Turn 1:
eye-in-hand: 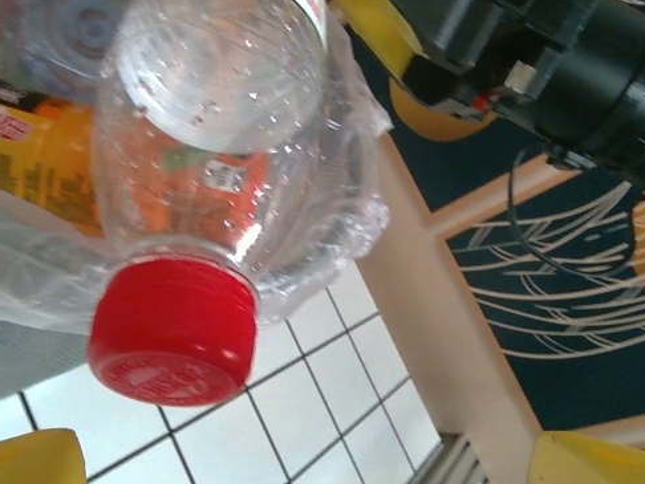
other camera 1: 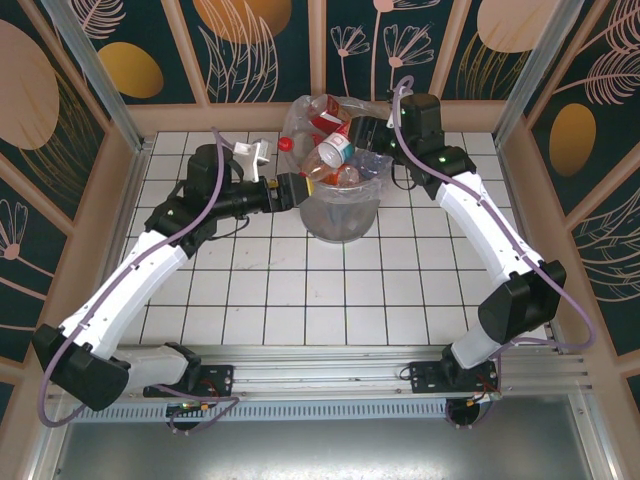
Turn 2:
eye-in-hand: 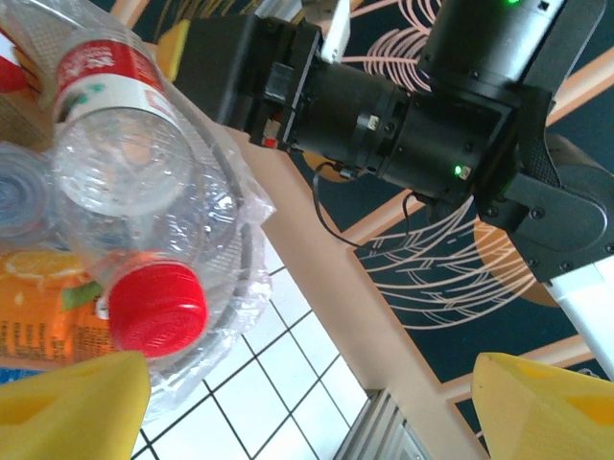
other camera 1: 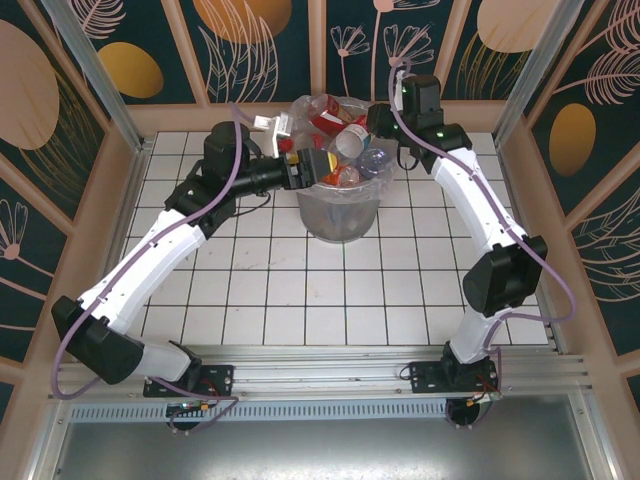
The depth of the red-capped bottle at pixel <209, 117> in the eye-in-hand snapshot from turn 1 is 13.3 centimeters.
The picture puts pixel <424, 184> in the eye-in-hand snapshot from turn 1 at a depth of 76.8 centimeters.
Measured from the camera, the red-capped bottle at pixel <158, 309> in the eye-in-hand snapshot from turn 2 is 11.6 centimeters away.
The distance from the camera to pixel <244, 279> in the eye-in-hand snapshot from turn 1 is 12.4 centimeters.
